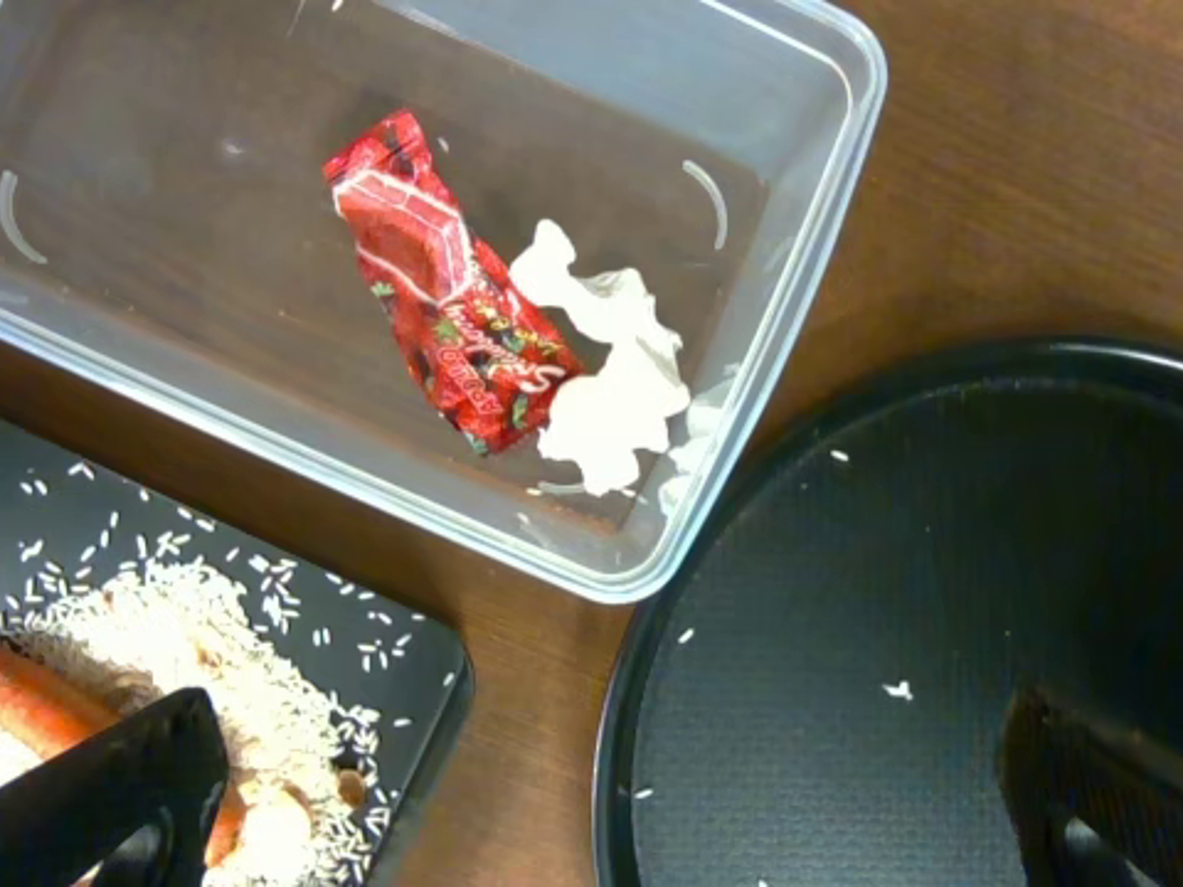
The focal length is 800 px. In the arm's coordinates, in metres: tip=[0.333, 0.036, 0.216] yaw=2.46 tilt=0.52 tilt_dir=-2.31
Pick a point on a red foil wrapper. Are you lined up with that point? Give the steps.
Red foil wrapper: at (494, 360)
Spot straight below the gripper: (596, 596)
Gap right in the picture ≈ -0.041 m
Gap up in the picture ≈ 0.080 m
Picture right, in the arm's axes = (cos(yaw), sin(yaw)) = (cos(2.46), sin(2.46)) = (-0.777, 0.630)
Picture up, in the arm's axes = (-sin(yaw), cos(yaw)) = (-0.630, -0.777)
Move = gap right * picture right + gap up * picture up = -0.041 * (-0.777, 0.630) + 0.080 * (-0.630, -0.777) = (-0.019, -0.088) m
Target = tip + move = (0.333, 0.036) + (-0.019, -0.088) = (0.314, -0.052) m
Length of the move = sqrt((-0.019)^2 + (-0.088)^2) = 0.090 m
Lined up (within 0.02 m)? 0.090 >= 0.02, so no
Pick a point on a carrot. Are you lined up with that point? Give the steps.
Carrot: at (33, 703)
Spot straight below the gripper: (596, 596)
Gap right in the picture ≈ -0.204 m
Gap up in the picture ≈ -0.051 m
Picture right, in the arm's axes = (cos(yaw), sin(yaw)) = (cos(2.46), sin(2.46)) = (-0.777, 0.630)
Picture up, in the arm's axes = (-sin(yaw), cos(yaw)) = (-0.630, -0.777)
Move = gap right * picture right + gap up * picture up = -0.204 * (-0.777, 0.630) + (-0.051) * (-0.630, -0.777) = (0.191, -0.089) m
Target = tip + move = (0.333, 0.036) + (0.191, -0.089) = (0.524, -0.053) m
Length of the move = sqrt(0.191^2 + (-0.089)^2) = 0.211 m
Lined up (within 0.02 m)? 0.211 >= 0.02, so no
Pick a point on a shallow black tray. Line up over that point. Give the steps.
Shallow black tray: at (1068, 516)
Spot straight below the gripper: (596, 596)
Gap right in the picture ≈ 0.194 m
Gap up in the picture ≈ 0.022 m
Picture right, in the arm's axes = (cos(yaw), sin(yaw)) = (cos(2.46), sin(2.46)) = (-0.777, 0.630)
Picture up, in the arm's axes = (-sin(yaw), cos(yaw)) = (-0.630, -0.777)
Move = gap right * picture right + gap up * picture up = 0.194 * (-0.777, 0.630) + 0.022 * (-0.630, -0.777) = (-0.165, 0.105) m
Target = tip + move = (0.333, 0.036) + (-0.165, 0.105) = (0.168, 0.141) m
Length of the move = sqrt((-0.165)^2 + 0.105^2) = 0.196 m
Lined up to begin with (within 0.02 m)? 0.196 >= 0.02, so no
